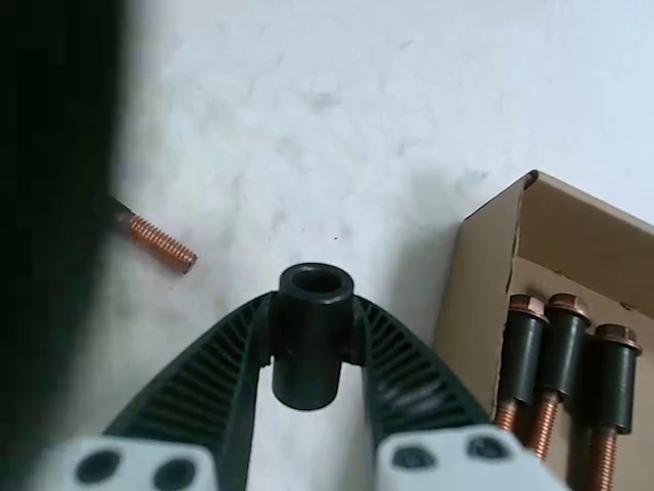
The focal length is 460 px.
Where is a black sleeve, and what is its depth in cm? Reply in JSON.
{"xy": [311, 332], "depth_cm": 12.1}
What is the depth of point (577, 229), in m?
0.20
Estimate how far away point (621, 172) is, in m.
0.28
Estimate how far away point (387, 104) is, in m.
0.24
